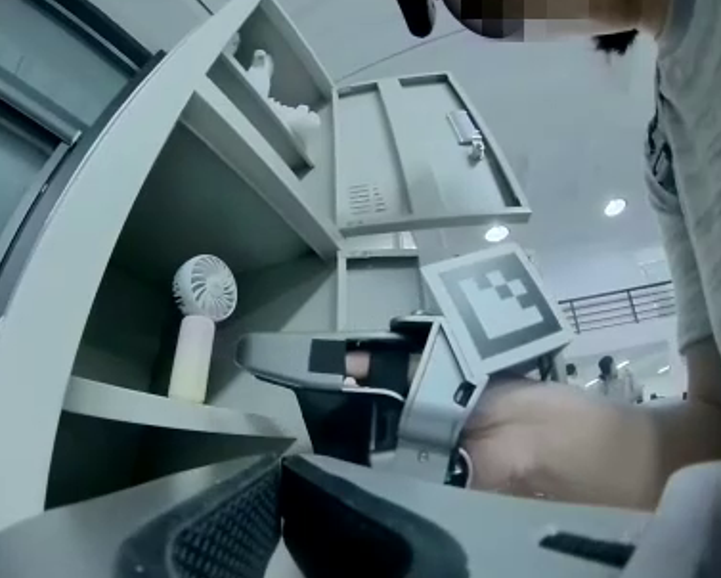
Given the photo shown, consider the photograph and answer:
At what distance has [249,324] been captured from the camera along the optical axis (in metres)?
0.408

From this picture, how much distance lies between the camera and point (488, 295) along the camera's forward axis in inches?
5.94

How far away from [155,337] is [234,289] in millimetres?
370

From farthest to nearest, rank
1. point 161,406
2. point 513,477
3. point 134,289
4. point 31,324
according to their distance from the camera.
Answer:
1. point 134,289
2. point 161,406
3. point 513,477
4. point 31,324

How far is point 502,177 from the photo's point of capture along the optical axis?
42.4cm

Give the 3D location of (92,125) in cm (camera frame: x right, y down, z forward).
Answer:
(-80.8, -57.0, 61.6)

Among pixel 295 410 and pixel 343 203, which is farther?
pixel 343 203

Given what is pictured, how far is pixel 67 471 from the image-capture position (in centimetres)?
24.8

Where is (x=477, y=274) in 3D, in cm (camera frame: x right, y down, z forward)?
(6.3, -0.8, 15.8)

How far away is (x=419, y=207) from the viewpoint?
39.4 centimetres

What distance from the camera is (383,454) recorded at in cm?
14.1

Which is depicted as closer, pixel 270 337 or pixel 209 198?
pixel 270 337

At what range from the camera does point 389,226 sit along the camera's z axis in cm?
38.7

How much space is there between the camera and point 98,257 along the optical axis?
0.092 meters

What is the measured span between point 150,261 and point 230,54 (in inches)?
13.69

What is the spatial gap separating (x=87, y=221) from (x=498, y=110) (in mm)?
2333

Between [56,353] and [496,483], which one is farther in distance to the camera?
[496,483]

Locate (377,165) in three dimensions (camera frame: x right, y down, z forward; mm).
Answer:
(33, -199, 463)

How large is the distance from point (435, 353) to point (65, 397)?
197mm

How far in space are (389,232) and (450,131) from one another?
257 mm

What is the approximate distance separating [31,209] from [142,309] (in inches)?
19.16

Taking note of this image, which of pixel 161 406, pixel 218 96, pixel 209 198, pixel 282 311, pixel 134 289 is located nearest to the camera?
pixel 161 406

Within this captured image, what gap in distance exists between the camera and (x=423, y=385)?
12.9 cm
